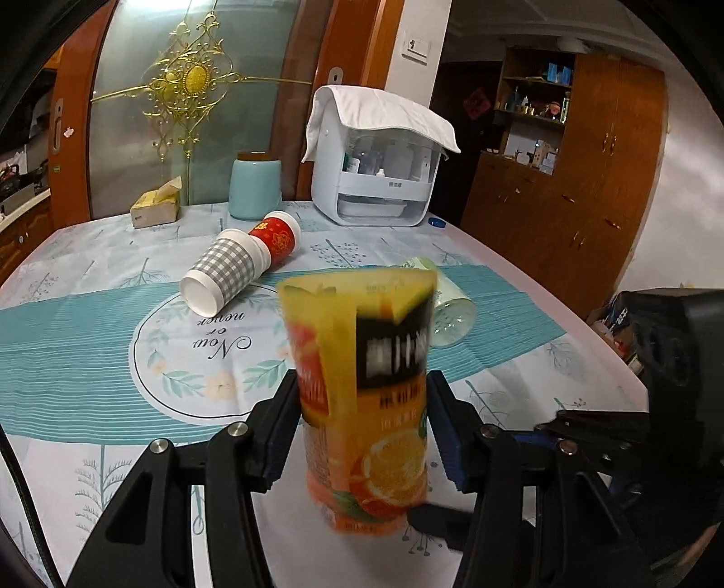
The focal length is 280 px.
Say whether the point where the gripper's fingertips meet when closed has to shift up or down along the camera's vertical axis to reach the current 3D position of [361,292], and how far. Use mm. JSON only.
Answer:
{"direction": "up", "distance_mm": 39}

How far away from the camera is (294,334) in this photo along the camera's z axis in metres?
0.097

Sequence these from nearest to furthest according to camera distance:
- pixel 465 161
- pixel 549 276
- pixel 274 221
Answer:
pixel 274 221, pixel 549 276, pixel 465 161

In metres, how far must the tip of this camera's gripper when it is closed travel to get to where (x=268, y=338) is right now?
0.163

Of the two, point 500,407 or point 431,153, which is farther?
point 431,153

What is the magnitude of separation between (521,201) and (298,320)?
2121mm

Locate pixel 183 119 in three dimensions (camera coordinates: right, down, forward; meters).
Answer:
(-0.429, -0.455, 0.457)

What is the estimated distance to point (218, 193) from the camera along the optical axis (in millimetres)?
623

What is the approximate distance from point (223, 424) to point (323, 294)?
0.528 feet

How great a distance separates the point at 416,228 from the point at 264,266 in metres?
0.443

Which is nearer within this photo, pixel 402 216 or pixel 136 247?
pixel 136 247

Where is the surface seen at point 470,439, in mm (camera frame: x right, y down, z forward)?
(35, 42, 76)

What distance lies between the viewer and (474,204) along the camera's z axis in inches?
81.72

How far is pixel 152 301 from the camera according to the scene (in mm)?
270

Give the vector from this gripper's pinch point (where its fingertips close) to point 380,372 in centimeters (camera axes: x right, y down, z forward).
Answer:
(0.7, -1.3, -4.1)

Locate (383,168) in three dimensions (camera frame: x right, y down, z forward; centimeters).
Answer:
(5.0, -29.8, 54.8)

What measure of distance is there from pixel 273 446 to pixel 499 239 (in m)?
2.198

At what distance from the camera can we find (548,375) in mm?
290

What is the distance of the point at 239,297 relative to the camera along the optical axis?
31.0 centimetres

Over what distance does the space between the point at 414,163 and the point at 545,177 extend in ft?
5.122

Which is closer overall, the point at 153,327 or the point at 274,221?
the point at 153,327

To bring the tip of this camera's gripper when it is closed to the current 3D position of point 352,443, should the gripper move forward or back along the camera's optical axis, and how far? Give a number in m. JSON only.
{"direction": "back", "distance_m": 0.039}

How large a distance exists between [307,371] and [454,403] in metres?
0.056

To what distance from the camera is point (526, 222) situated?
1.666 meters

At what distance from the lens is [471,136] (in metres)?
2.326

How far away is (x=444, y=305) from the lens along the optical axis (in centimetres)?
26.9

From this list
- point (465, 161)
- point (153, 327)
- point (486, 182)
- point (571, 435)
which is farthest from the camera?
point (465, 161)
